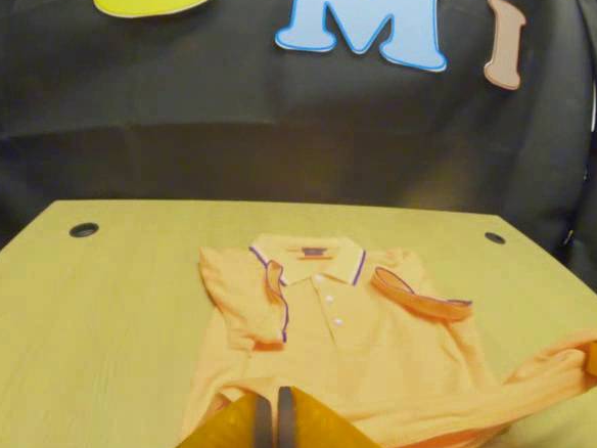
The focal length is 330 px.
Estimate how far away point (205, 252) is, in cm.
47.2
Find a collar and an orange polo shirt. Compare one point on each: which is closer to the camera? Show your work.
Collar: pixel (274, 247), depth: about 52.6 cm
Orange polo shirt: pixel (337, 326), depth: about 37.4 cm
Compare the depths: 37.4 < 52.6
Closer: orange polo shirt
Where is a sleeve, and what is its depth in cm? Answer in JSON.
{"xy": [246, 298], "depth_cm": 39.2}
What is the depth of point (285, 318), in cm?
37.1
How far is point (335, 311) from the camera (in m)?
0.399
